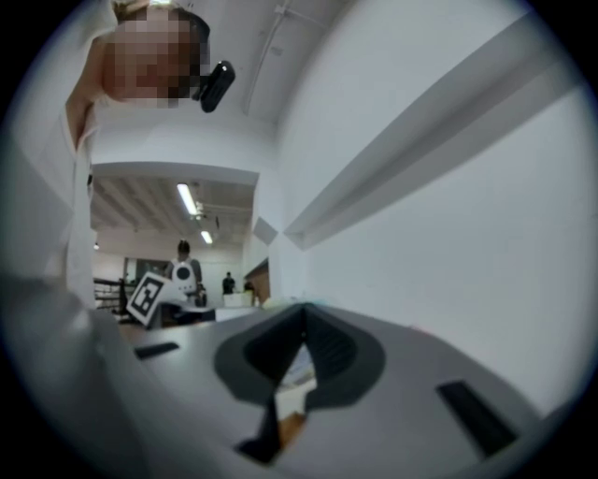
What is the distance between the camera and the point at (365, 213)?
577 mm.
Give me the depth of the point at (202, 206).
2834 mm.
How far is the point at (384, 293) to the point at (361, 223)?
309 mm.
